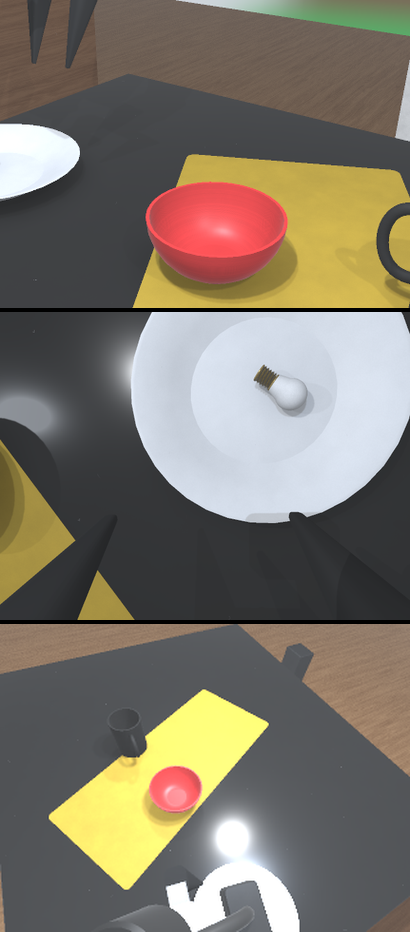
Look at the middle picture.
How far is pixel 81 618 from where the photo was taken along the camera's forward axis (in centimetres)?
25.8

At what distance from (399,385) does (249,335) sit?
0.367ft

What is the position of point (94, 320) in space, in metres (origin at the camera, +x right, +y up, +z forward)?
(-0.095, 0.125, 0.236)

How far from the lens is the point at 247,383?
8.56 inches

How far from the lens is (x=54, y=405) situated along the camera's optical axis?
0.810 feet

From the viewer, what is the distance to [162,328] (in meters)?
0.208

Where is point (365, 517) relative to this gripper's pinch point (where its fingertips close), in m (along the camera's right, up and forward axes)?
(0.127, -0.021, 0.109)

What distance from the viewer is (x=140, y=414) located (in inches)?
8.34

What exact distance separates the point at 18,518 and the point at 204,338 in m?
0.236

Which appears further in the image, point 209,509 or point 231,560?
point 231,560

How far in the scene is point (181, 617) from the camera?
0.800 ft

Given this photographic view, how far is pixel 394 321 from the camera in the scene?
0.182 m

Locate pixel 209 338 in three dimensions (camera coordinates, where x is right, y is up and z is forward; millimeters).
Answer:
(4, 101, 218)

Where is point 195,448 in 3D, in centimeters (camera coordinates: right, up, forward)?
(-0.8, 1.4, 22.2)

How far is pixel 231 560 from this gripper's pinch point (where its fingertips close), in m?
0.143

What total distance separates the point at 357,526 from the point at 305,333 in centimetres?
15.5

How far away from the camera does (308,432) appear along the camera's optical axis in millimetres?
213

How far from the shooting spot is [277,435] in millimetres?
217

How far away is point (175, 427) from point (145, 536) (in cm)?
10.1

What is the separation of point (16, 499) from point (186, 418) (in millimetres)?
181

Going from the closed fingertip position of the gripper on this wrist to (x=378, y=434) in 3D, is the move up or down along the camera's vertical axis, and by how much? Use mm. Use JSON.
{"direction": "up", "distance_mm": 42}

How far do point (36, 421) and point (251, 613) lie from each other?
0.256 metres

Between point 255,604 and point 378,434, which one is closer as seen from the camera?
point 378,434
